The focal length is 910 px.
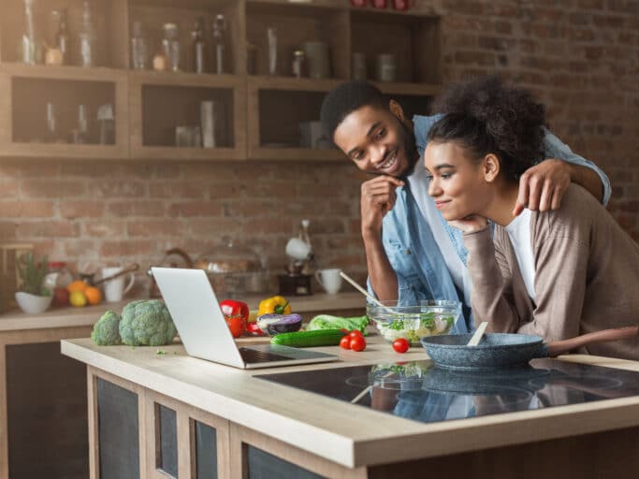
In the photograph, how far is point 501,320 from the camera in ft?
7.61

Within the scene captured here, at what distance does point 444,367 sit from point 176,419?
0.61 meters

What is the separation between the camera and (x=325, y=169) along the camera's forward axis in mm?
4996

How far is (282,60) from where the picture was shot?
4.89 m

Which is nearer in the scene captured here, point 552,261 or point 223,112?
point 552,261

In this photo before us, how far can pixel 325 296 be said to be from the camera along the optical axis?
4551 mm

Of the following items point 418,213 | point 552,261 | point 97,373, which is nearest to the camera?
point 552,261

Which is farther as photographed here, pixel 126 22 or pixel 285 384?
pixel 126 22

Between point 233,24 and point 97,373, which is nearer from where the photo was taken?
point 97,373

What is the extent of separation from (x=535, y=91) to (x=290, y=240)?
6.13 ft

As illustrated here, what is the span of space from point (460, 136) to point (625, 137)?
372 cm

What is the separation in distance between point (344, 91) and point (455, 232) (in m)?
0.60

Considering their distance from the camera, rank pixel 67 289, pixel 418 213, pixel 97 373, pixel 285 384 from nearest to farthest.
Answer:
pixel 285 384, pixel 97 373, pixel 418 213, pixel 67 289

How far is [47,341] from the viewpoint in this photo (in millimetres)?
3833

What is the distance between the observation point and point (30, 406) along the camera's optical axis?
12.7ft

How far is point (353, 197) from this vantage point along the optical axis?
16.6 ft

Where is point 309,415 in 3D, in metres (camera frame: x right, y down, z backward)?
(-0.02, 0.28, -1.43)

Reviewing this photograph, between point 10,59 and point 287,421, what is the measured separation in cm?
331

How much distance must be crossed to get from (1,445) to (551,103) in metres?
3.65

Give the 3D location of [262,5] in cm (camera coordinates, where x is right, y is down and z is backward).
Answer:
(-29, -118, -460)

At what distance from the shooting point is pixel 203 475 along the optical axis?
6.26ft

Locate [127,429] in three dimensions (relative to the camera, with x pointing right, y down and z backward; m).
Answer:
(-0.50, 0.50, -2.39)

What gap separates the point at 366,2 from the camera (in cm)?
490
